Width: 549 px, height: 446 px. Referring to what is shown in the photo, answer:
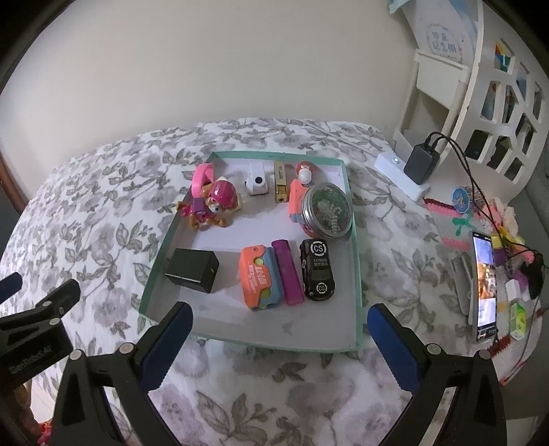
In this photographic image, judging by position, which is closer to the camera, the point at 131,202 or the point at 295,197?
the point at 295,197

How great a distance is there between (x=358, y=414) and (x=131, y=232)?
395mm

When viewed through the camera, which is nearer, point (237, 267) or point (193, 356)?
point (193, 356)

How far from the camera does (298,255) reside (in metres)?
0.26

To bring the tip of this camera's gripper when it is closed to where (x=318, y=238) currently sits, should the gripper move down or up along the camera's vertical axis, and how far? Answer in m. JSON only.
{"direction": "up", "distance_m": 0.040}

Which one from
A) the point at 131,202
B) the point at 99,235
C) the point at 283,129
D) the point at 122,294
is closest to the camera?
the point at 122,294

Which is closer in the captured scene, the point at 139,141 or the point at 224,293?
the point at 224,293

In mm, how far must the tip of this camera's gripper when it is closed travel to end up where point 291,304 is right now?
97

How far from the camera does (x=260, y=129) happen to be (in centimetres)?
44.6

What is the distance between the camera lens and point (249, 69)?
1.293ft

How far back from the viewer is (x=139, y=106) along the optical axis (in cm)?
43.1

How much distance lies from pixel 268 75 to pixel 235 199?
39.8 centimetres

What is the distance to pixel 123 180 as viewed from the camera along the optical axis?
0.36 metres

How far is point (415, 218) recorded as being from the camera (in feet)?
0.99

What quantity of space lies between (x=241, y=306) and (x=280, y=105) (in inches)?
19.73

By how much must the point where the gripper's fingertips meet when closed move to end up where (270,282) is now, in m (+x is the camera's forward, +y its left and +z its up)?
(0.087, 0.009, -0.005)

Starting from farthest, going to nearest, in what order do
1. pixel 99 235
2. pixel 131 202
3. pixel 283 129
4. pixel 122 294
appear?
1. pixel 283 129
2. pixel 131 202
3. pixel 99 235
4. pixel 122 294

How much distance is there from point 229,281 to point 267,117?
45.6cm

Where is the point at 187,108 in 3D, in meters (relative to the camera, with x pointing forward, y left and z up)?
(0.465, 0.254, 0.372)

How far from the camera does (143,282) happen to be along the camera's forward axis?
9.21 inches

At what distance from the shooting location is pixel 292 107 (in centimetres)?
47.7

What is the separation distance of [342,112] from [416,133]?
268mm

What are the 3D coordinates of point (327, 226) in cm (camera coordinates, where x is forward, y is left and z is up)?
(24.5, -5.9, 1.8)

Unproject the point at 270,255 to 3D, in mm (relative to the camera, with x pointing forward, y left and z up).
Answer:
(237, 8, -15)

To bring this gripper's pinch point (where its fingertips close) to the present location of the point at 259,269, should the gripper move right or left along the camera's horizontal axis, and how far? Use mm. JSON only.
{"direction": "left", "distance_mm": 21}

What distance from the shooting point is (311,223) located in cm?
23.6

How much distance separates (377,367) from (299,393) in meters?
0.09
